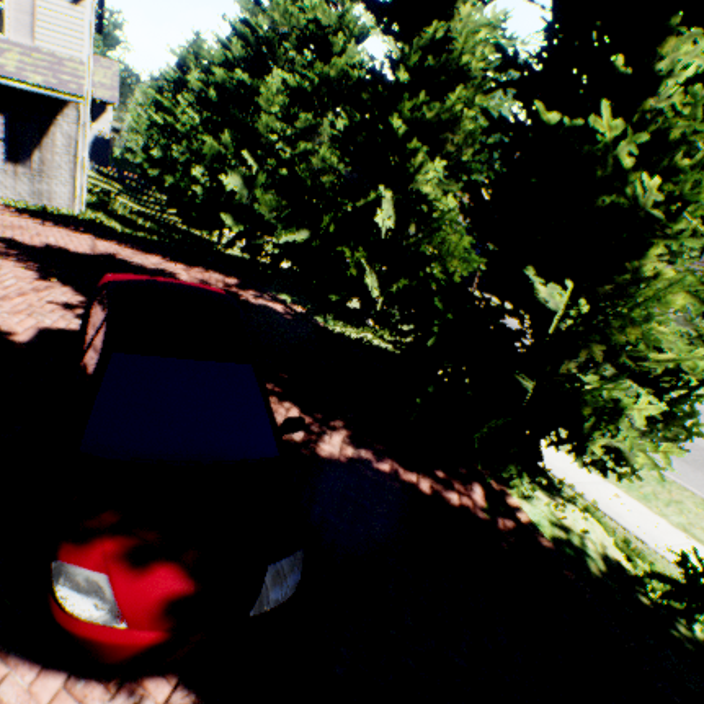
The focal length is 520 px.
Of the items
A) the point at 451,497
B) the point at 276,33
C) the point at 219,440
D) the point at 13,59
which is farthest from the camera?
the point at 276,33

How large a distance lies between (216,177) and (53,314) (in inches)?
589

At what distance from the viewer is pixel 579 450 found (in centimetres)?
687

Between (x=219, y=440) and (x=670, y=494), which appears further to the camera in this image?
(x=670, y=494)

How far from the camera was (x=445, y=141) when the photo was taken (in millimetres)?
11688

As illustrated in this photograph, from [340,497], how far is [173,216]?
35.2 metres

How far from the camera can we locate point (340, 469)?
6349 mm

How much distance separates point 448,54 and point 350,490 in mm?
8230

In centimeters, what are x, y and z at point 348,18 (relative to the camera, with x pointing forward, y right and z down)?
(1522, -17, -912)

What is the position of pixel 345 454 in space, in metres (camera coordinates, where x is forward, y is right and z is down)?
(6.66, -0.11, 1.34)

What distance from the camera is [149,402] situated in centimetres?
417

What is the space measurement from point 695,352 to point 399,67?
7.36 metres

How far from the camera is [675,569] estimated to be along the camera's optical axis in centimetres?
764

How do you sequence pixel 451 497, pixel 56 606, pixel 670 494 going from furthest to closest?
pixel 670 494 → pixel 451 497 → pixel 56 606

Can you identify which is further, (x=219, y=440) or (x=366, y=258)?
(x=366, y=258)

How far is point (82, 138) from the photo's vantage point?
16660 mm

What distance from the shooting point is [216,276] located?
1181cm

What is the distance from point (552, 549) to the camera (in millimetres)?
6069

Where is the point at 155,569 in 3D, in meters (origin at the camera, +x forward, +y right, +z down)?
(3.29, -1.31, 1.45)

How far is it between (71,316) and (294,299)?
514 centimetres

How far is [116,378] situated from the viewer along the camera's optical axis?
4207mm

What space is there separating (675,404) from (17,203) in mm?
17602

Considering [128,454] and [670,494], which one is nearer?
[128,454]
